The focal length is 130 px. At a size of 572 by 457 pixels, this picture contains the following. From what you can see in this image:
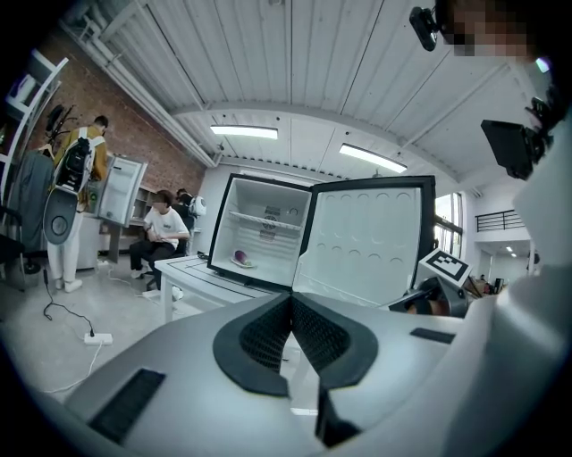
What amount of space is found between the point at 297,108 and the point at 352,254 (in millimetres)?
2167

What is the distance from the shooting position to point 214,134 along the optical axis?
2.50 meters

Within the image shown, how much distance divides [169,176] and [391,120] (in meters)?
4.28

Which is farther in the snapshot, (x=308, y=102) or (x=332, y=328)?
(x=308, y=102)

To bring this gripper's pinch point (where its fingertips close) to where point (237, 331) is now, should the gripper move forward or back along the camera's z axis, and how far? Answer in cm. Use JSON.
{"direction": "back", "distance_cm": 5.5}

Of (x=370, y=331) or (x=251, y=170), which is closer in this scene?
(x=370, y=331)

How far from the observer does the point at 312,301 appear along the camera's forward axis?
3.60 inches

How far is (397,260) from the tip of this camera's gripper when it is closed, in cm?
33.4

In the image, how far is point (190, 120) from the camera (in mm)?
1991

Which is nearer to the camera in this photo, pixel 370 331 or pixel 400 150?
pixel 370 331

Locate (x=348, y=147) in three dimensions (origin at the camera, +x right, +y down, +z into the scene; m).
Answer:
(0.912, -1.207, 1.767)

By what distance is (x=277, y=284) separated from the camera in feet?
1.81

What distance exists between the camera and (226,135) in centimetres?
251.1

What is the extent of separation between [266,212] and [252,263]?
1.019 ft

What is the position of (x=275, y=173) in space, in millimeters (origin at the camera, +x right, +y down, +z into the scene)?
(-327, -1494, 3577)

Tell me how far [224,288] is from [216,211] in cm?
360.9

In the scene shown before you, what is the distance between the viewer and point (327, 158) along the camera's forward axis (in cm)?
272.6

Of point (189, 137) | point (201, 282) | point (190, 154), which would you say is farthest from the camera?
point (190, 154)

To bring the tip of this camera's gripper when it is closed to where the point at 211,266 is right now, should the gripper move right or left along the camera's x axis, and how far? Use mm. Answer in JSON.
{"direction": "left", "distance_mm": 363}

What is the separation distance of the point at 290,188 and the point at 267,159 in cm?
324.9

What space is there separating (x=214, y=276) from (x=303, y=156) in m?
3.07

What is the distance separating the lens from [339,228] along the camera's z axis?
43.8cm

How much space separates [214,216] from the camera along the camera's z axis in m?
3.55

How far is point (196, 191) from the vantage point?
11.211ft

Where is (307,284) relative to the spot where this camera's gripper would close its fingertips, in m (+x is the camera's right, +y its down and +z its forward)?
(0.066, 0.155, 0.360)

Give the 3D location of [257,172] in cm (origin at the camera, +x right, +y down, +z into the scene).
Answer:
(-84.8, -156.9, 365.5)

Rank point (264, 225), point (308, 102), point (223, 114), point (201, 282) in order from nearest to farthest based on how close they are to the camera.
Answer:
point (201, 282)
point (264, 225)
point (308, 102)
point (223, 114)
